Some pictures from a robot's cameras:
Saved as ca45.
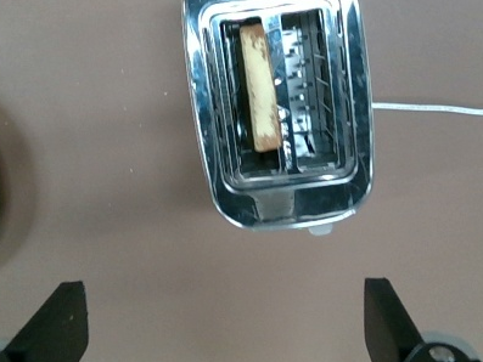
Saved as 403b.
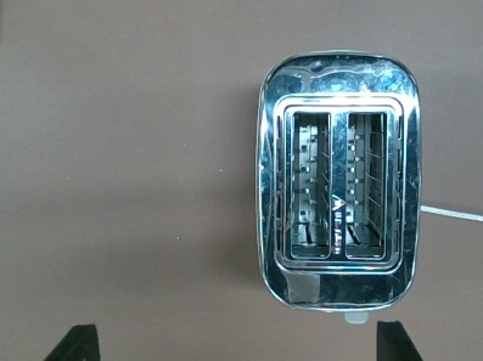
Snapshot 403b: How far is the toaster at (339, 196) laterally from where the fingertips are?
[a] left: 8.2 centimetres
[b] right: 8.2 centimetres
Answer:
b
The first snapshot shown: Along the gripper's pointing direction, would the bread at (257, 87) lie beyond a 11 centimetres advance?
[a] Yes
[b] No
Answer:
a
